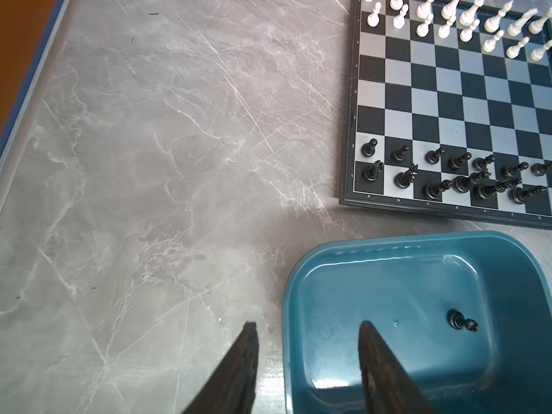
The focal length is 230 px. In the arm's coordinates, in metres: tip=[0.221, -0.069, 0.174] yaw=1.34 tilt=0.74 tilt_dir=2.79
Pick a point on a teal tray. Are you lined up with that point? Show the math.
Teal tray: at (517, 286)
Where the gripper would land if it went straight down: (293, 304)
Gap right in the image: about 0.227 m
Gap up in the image: about 0.009 m
Image right, in the arm's axes = (cos(yaw), sin(yaw)) = (cos(1.34), sin(1.34)) = (0.229, 0.973)
Image up, in the arm's axes = (-sin(yaw), cos(yaw)) = (-0.973, 0.229)
Move = gap right * image right + gap up * image up = 0.227 * (0.229, 0.973) + 0.009 * (-0.973, 0.229) = (0.043, 0.223) m
New position = tip + move = (0.221, -0.069) + (0.043, 0.223) = (0.264, 0.154) m
Length of the move = sqrt(0.043^2 + 0.223^2) = 0.227 m
Lined up (within 0.02 m)? 0.227 >= 0.02, so no
